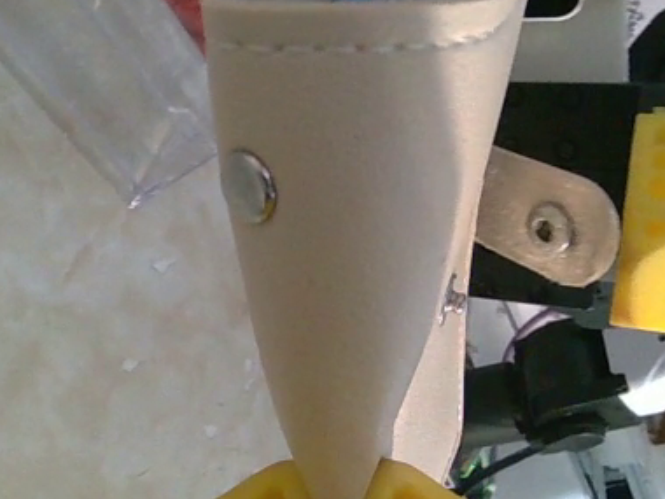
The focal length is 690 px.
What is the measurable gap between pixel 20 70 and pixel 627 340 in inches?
15.93

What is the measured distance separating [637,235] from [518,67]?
8.4 centimetres

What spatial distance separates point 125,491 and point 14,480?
48mm

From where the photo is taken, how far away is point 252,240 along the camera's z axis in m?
0.070

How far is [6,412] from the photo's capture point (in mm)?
225

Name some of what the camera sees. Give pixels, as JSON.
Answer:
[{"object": "clear plastic case", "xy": [107, 41]}]

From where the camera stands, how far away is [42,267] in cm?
25.4

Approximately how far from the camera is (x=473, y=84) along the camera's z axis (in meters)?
0.064

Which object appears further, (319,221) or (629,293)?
(629,293)

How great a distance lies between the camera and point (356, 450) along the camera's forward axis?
7.6cm

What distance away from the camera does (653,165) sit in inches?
6.12

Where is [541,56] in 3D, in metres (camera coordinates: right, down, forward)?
(0.061, -0.056, 0.201)

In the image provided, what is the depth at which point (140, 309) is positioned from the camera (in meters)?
0.294

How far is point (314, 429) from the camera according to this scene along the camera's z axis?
0.247ft

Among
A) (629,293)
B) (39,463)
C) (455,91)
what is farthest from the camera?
(39,463)

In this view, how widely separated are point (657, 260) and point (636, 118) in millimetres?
68

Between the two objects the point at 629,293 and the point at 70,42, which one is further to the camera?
the point at 70,42

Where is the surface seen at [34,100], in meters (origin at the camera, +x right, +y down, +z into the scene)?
(-0.119, -0.059, 0.273)
